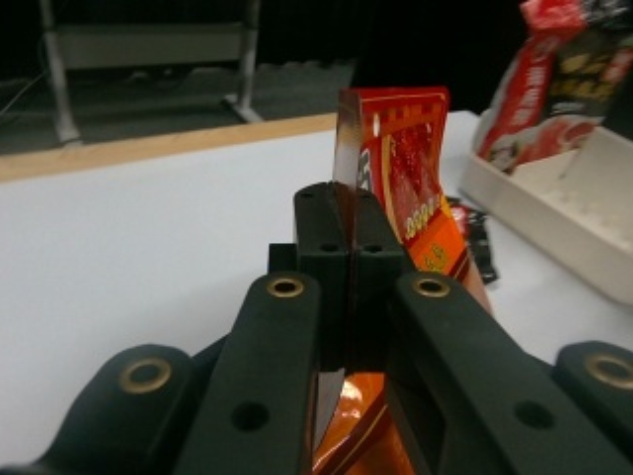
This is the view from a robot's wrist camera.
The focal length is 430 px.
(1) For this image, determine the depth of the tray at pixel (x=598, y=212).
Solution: 503 mm
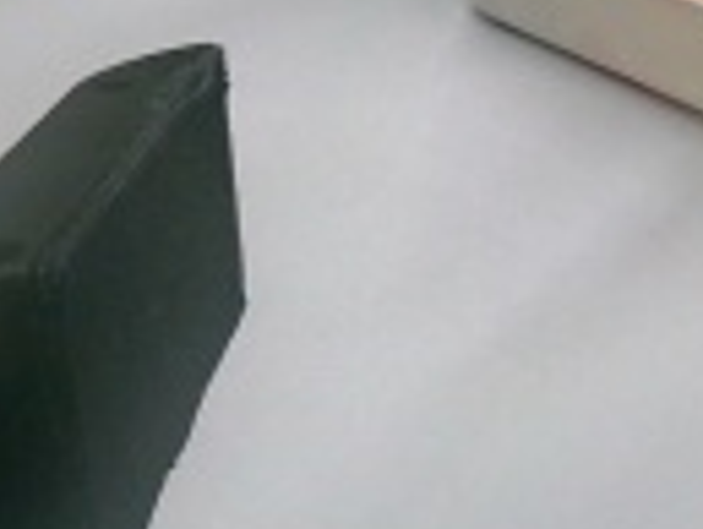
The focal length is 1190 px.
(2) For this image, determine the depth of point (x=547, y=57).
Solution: 422 mm
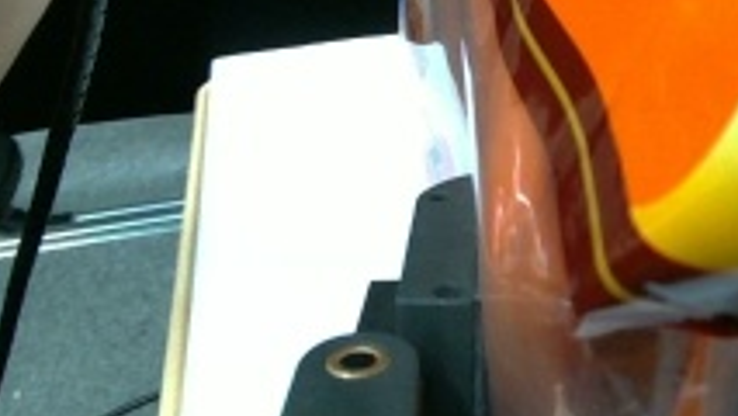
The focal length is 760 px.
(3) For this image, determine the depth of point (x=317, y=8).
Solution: 1304 mm
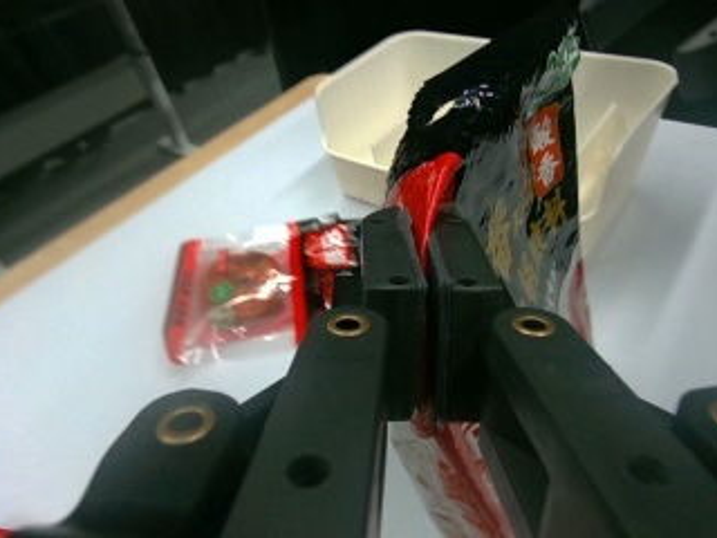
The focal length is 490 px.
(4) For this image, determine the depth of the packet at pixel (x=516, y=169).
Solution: 135 mm
